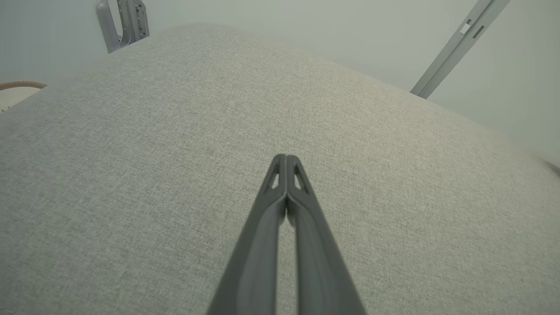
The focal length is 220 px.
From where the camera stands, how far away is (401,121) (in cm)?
30.3

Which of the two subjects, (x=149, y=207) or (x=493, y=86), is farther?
(x=493, y=86)

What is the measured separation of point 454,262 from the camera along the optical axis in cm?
17.9

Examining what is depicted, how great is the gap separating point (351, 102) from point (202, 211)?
0.797ft

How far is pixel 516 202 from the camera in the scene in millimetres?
247

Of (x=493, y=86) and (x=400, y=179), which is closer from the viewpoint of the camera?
(x=400, y=179)

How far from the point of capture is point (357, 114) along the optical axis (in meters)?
0.285

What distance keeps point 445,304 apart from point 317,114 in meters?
0.211

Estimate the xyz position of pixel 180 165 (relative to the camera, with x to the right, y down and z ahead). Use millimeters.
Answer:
(-83, 13, 178)

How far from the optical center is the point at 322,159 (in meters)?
0.217

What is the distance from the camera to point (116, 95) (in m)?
0.212

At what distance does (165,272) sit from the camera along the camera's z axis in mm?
134

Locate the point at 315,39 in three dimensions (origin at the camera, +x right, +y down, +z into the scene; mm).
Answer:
(108, -334, 638)

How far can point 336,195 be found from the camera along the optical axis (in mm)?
194

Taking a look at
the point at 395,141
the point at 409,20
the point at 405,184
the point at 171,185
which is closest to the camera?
the point at 171,185

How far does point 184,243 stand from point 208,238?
0.016m

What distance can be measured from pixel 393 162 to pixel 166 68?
29.2cm

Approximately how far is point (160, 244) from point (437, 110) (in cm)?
45.4

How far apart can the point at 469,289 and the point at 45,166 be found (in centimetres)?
35.1

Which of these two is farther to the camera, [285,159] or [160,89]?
[160,89]

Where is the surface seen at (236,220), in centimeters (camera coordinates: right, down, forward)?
(-3.2, 5.4, 16.1)

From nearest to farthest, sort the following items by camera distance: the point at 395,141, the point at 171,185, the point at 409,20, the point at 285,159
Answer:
the point at 285,159
the point at 171,185
the point at 395,141
the point at 409,20

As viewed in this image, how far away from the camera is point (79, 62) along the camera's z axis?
22.61 inches
